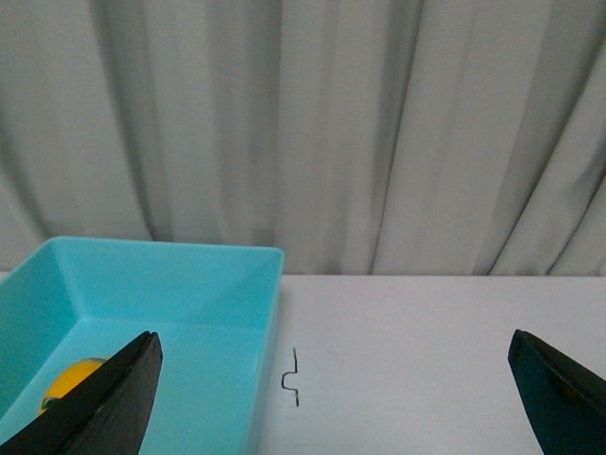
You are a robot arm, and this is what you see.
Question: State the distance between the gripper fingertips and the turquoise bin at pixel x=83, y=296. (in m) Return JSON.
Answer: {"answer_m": 0.435}

